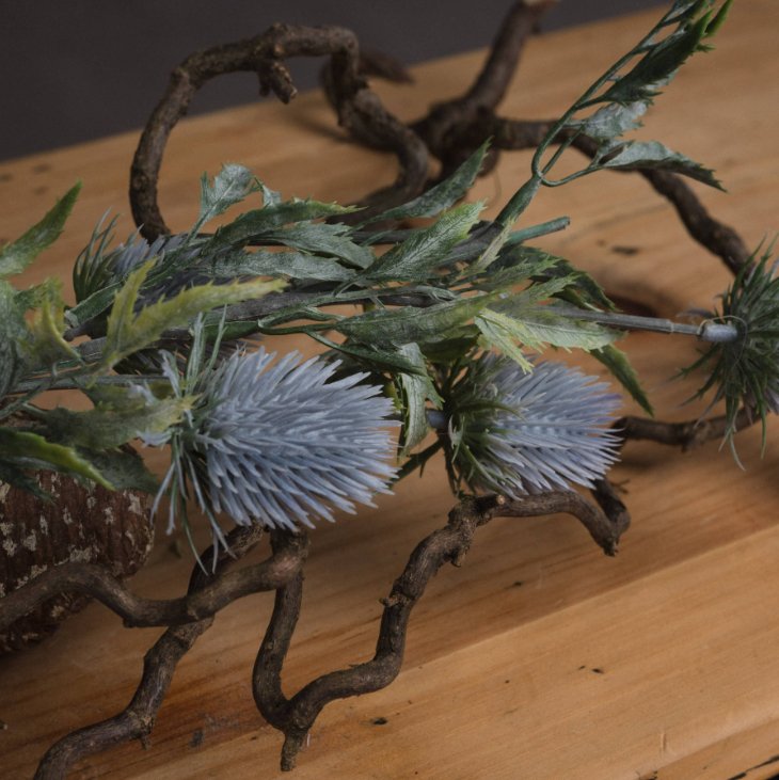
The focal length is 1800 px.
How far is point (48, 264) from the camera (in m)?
0.697
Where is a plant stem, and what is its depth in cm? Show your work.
Position in the image: (655, 324)
Edges: (555, 312), (741, 335)
Apparent size = sqrt((741 - 555)**2 + (335 - 312)**2) = 187 px
True size ~ 5.4 cm
Distance = focal length * true size / apparent size = 1800 * 5.4 / 187 = 52.0 cm
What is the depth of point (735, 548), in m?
0.573
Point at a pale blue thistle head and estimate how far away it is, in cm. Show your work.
Position in the image: (290, 440)
Edges: (194, 431), (395, 448)
Apparent size = sqrt((395 - 194)**2 + (448 - 431)**2) = 202 px
True size ~ 5.1 cm
Distance = focal length * true size / apparent size = 1800 * 5.1 / 202 = 45.4 cm
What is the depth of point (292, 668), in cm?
53.3
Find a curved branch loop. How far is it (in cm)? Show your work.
Position in the image: (399, 608)
Edges: (255, 701), (607, 483)
Apparent size = sqrt((607 - 255)**2 + (701 - 483)**2) = 414 px
True size ~ 11.1 cm
Distance = focal length * true size / apparent size = 1800 * 11.1 / 414 = 48.3 cm
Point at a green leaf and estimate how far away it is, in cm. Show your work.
Position in the image: (167, 312)
Edges: (107, 331), (282, 282)
Apparent size = sqrt((282 - 107)**2 + (331 - 282)**2) = 182 px
True size ~ 4.3 cm
Distance = focal length * true size / apparent size = 1800 * 4.3 / 182 = 42.5 cm
